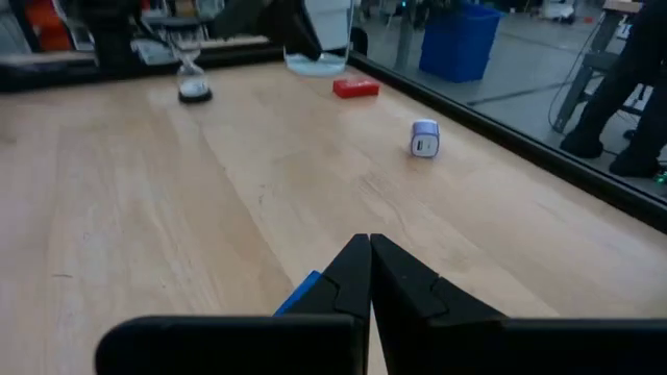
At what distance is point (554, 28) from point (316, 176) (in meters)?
6.08

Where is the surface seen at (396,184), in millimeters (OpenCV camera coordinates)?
(60, -4, 329)

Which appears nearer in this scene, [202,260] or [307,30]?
[202,260]

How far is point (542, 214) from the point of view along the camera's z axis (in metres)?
0.30

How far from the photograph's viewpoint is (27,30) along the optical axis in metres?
1.85

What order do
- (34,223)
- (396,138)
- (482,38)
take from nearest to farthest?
(34,223), (396,138), (482,38)

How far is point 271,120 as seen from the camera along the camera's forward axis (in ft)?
1.41

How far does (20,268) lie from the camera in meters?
0.23

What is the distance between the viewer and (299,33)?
13.96 inches

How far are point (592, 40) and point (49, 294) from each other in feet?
9.34

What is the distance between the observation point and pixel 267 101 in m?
0.48

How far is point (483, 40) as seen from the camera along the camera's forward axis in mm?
2891

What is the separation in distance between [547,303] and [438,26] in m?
3.18

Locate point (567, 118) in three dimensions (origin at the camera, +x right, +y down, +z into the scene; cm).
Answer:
(165.4, -50.8, 238.8)

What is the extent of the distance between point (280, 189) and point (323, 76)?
0.32 meters

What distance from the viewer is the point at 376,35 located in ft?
12.51

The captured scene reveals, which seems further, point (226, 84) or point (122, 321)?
point (226, 84)

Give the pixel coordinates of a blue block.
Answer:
(311,280)
